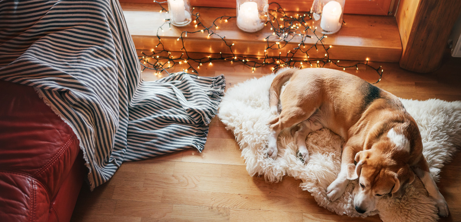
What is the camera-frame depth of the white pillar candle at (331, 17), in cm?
260.0
